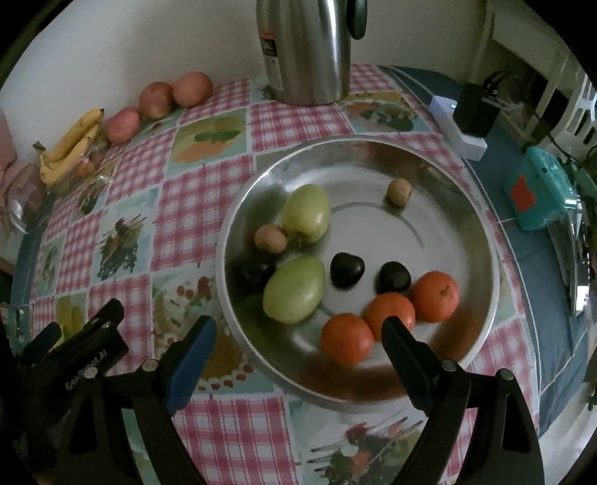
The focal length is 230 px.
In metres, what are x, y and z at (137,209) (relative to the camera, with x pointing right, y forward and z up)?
(-0.206, 0.237, 0.060)

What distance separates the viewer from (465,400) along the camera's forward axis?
0.152ft

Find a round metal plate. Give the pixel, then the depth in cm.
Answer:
[463,209], 16.8 cm

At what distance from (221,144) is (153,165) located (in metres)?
0.110

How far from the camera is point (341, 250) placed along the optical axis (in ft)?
0.629

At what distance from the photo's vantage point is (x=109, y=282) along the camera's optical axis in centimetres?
20.4

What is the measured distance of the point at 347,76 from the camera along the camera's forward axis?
9.88 inches

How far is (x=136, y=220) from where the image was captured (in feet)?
0.756

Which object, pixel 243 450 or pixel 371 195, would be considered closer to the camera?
pixel 243 450

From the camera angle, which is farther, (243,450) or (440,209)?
(440,209)

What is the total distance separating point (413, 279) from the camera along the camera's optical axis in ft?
0.578

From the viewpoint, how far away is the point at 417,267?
0.180 meters

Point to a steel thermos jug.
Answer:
(306, 49)

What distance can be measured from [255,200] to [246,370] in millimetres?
141

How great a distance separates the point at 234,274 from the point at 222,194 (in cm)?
10.4

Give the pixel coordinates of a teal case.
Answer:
(537, 187)

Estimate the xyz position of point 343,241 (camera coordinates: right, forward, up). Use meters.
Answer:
(0.039, 0.195, 0.013)

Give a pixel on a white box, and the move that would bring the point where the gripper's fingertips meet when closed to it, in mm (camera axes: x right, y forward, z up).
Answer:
[469, 147], offset (217, 75, 175)

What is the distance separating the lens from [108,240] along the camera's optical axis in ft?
0.745

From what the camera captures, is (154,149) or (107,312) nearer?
(107,312)

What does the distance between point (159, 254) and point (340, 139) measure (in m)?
0.217
